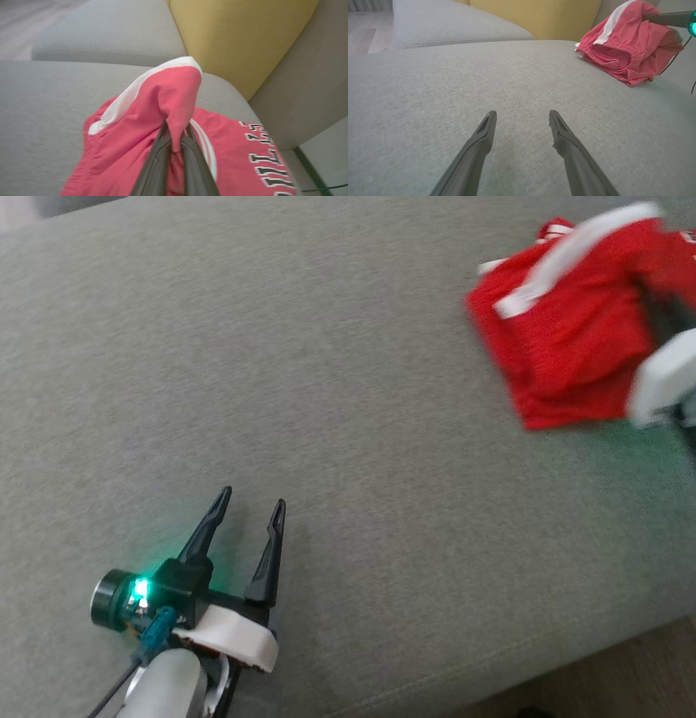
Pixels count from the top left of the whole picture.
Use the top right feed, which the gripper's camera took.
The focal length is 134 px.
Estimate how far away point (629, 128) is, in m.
0.15
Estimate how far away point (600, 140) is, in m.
0.13
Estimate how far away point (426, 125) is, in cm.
10.7
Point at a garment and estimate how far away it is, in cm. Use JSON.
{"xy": [628, 51], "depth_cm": 23.0}
